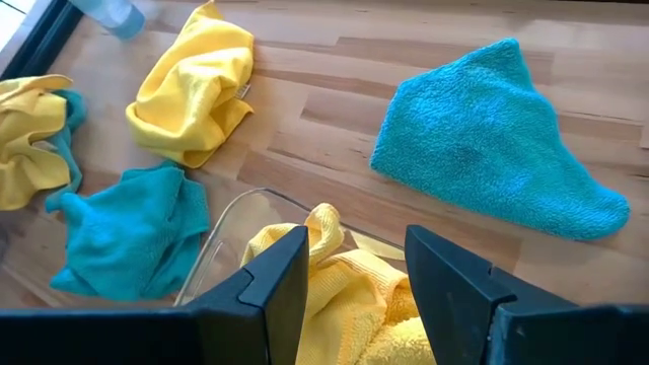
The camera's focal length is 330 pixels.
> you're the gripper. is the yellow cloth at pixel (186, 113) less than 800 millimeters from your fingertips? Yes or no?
yes
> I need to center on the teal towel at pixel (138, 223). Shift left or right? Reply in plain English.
Relative to the gripper, the teal towel at pixel (138, 223) is on the left.
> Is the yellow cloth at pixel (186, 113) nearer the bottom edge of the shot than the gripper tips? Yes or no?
No.
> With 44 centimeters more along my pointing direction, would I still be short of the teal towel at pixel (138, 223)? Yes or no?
no
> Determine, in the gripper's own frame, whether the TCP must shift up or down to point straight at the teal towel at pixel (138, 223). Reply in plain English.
In gripper coordinates, pointing straight at the teal towel at pixel (138, 223) requires the gripper to move down.
